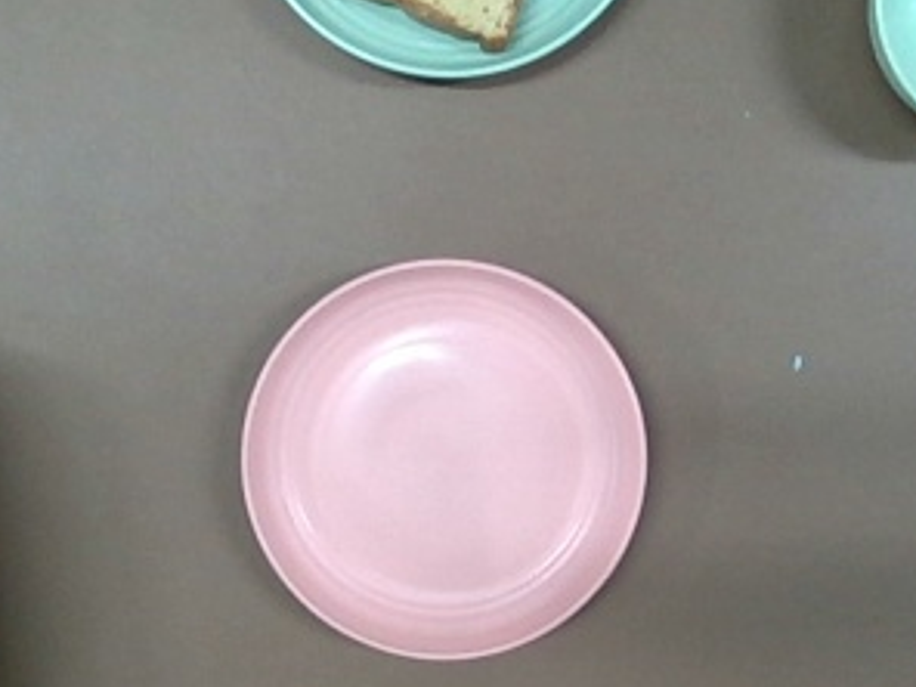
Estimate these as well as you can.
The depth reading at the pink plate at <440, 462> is 61 centimeters.
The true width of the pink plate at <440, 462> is 20 centimeters.
